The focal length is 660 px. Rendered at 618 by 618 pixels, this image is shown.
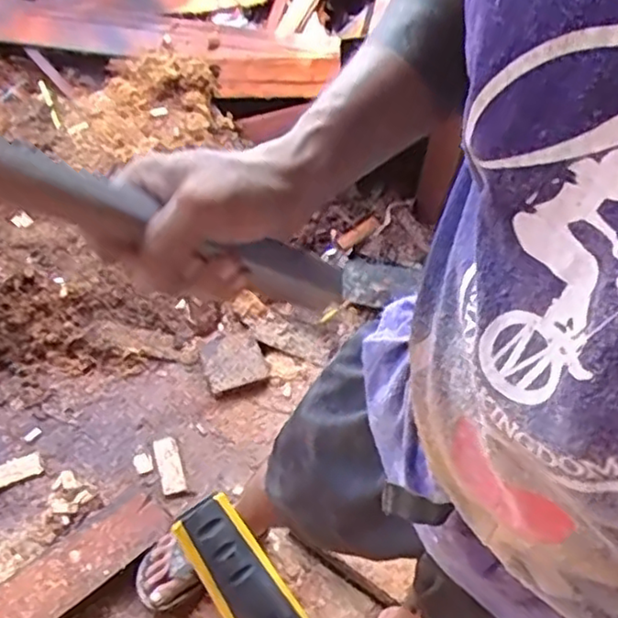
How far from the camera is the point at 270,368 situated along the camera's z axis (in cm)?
142.8

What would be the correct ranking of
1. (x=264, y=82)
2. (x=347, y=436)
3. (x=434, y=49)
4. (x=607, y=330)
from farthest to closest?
1. (x=264, y=82)
2. (x=347, y=436)
3. (x=434, y=49)
4. (x=607, y=330)

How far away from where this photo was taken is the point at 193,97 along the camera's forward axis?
1.581m

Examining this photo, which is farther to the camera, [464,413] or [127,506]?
[127,506]

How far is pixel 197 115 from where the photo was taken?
5.132 ft

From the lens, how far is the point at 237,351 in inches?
56.18

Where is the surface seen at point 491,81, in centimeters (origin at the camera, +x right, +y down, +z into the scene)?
(6.9, -8.6, 26.0)

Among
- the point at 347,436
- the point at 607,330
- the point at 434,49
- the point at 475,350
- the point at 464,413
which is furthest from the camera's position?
the point at 347,436

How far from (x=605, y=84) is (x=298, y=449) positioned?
51.4 cm

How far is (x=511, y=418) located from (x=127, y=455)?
1.135 m

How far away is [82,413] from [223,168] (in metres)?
1.141

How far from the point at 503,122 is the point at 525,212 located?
0.124 feet

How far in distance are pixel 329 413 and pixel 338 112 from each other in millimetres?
300

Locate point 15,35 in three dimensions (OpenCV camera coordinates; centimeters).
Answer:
(-77.7, -72.0, 175.9)

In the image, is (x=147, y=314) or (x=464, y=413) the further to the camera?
(x=147, y=314)

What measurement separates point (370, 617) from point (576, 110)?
1114 millimetres

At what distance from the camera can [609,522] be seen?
29.2 cm

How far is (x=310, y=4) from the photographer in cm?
168.6

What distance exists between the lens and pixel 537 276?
286 millimetres

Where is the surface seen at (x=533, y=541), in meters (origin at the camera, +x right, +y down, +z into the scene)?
(0.122, 0.127, 0.361)

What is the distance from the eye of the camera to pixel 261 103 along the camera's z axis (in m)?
1.586

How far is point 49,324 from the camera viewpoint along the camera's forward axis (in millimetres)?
1405

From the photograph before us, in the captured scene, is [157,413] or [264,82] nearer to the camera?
[157,413]
